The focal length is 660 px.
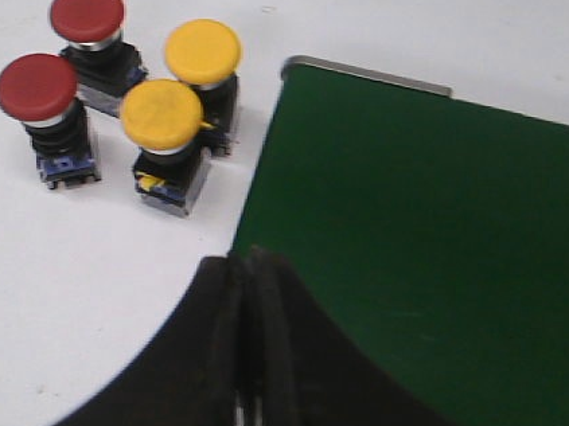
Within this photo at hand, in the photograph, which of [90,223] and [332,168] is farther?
[90,223]

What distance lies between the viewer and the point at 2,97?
29.4 centimetres

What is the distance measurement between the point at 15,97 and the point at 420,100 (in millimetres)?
188

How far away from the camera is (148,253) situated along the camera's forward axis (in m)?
0.34

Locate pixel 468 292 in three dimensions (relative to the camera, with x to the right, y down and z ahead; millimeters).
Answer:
(73, 31, 272)

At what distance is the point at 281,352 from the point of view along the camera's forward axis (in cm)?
8.6

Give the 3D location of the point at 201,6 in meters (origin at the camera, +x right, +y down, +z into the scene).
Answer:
(-0.054, -0.134, 0.416)

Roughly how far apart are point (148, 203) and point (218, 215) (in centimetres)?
3.8

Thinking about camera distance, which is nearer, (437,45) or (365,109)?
(365,109)

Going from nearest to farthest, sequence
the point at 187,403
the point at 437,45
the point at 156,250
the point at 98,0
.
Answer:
the point at 187,403
the point at 98,0
the point at 156,250
the point at 437,45

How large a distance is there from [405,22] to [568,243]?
19.2cm

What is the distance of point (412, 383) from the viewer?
256 mm

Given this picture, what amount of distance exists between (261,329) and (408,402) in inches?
1.05

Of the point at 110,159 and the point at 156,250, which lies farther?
the point at 110,159

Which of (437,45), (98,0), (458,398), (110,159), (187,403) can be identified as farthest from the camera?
(437,45)

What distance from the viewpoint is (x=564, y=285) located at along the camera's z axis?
0.28m

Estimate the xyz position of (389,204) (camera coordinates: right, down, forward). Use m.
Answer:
(0.045, -0.004, 0.287)

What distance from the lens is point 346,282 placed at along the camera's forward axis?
0.889ft

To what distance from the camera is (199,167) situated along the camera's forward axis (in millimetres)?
341

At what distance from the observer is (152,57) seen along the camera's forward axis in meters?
0.40

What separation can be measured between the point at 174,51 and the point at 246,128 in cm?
8.1

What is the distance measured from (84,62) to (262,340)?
28.4 cm

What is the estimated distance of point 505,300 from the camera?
272 millimetres
